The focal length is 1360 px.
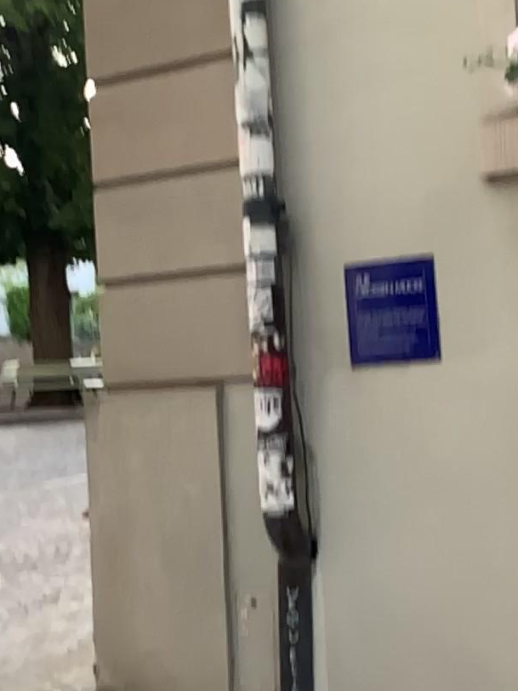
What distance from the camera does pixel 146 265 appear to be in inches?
162

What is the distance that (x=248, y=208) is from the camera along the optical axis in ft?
12.5

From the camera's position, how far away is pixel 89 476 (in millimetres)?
4198

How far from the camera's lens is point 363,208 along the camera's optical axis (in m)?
3.68

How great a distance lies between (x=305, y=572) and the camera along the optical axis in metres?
3.72

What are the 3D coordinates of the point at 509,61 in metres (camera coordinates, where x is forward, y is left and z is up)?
(3.44, -0.64, 0.72)

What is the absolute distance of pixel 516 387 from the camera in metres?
3.43

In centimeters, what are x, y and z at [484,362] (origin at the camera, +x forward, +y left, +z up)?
(348, -58, -4)

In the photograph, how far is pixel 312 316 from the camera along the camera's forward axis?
3.76 meters

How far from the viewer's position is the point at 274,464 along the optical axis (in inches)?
146

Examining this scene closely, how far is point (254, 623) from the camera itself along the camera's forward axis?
3.87 metres
